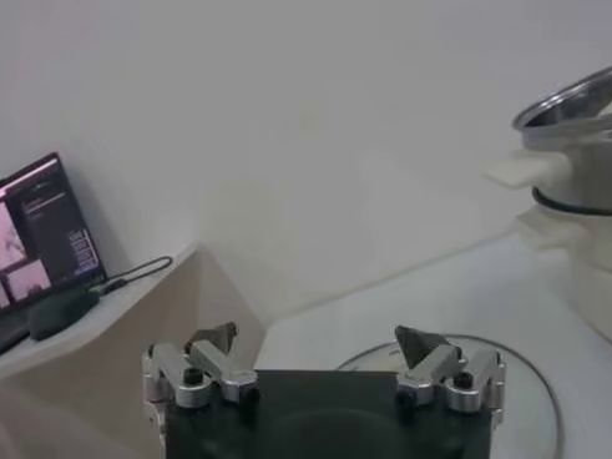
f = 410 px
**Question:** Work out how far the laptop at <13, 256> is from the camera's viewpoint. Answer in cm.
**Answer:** 78.2

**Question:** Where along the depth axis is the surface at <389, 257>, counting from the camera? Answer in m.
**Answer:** 0.729

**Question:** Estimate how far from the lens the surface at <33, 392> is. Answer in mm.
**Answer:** 918

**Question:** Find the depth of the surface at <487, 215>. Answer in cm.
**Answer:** 68.9

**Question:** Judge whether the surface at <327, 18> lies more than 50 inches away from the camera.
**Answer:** No

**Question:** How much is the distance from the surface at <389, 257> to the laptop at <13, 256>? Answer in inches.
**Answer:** 28.3

